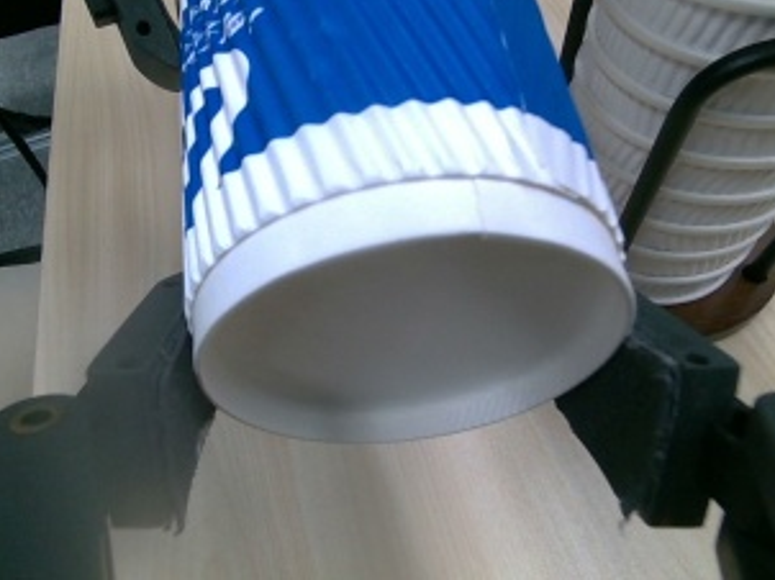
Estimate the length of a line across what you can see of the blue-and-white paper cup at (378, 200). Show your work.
Real span ~ 5.1 cm
Edge pixels: (186, 204), (607, 197)
Span in pixels = sqrt((607 - 186)**2 + (204 - 197)**2) = 421 px
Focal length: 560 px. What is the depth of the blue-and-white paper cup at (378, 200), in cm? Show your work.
Depth = focal length * real span / span in pixels = 560 * 5.1 / 421 = 6.8 cm
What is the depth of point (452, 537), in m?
0.194
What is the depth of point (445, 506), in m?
0.199
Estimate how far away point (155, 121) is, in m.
0.339
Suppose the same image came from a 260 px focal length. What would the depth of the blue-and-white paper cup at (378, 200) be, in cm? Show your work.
Depth = focal length * real span / span in pixels = 260 * 5.1 / 421 = 3.1 cm
